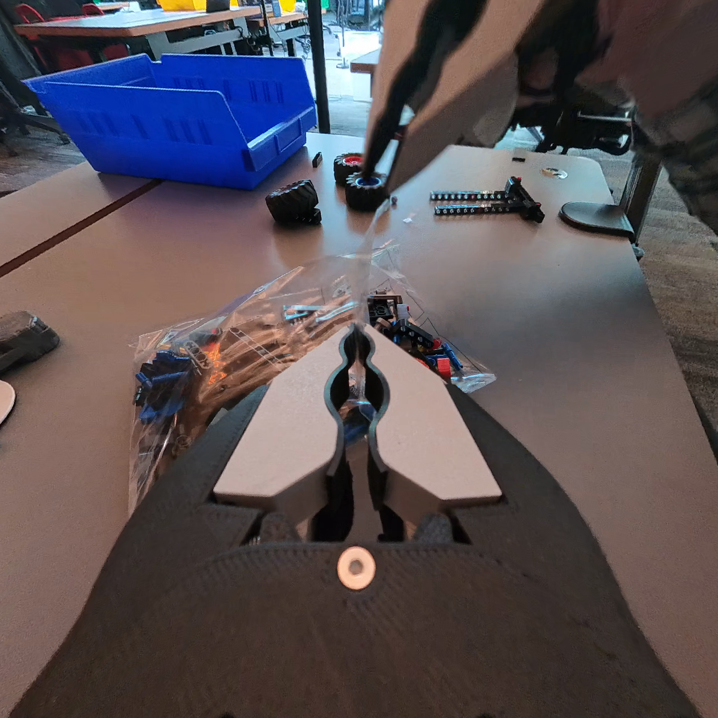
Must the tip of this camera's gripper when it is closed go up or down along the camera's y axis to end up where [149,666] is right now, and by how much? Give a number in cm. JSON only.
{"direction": "down", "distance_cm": 5.6}

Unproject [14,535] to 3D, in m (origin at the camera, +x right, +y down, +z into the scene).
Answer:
(-0.177, 0.091, 0.155)

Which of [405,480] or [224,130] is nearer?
[405,480]

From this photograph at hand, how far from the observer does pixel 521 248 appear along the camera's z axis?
0.309 metres

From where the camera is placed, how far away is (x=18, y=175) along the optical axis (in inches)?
88.89

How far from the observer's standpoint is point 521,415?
19.3 cm

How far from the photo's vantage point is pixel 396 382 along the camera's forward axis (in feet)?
0.315

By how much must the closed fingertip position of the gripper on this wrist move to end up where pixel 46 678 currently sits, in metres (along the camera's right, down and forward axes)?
(-0.043, 0.059, -0.111)

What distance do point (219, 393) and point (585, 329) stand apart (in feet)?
0.893

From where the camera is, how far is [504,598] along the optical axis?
0.150 ft

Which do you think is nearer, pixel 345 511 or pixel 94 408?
pixel 345 511

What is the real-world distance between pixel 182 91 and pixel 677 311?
1.799 meters

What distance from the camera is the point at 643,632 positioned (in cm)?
12.8

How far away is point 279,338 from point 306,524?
0.112m

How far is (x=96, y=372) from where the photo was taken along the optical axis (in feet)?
0.718

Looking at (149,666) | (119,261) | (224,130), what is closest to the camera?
(149,666)

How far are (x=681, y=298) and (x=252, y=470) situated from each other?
1.924 metres

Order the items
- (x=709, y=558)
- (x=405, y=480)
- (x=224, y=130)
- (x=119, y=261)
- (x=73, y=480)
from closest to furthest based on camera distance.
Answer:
(x=405, y=480)
(x=709, y=558)
(x=73, y=480)
(x=119, y=261)
(x=224, y=130)

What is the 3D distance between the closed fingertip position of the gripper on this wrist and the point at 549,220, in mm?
322

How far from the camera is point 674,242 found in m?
1.582

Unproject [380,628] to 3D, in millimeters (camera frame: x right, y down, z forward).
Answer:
(3, 38, 43)

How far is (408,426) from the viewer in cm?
8.0

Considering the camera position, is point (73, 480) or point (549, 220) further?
point (549, 220)

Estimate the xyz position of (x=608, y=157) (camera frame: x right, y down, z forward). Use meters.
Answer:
(1.896, -1.532, 2.287)

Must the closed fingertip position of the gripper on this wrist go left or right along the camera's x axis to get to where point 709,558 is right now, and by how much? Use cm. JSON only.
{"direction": "right", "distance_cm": 16.7}

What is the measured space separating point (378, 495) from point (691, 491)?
0.198 metres

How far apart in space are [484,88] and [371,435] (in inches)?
5.56
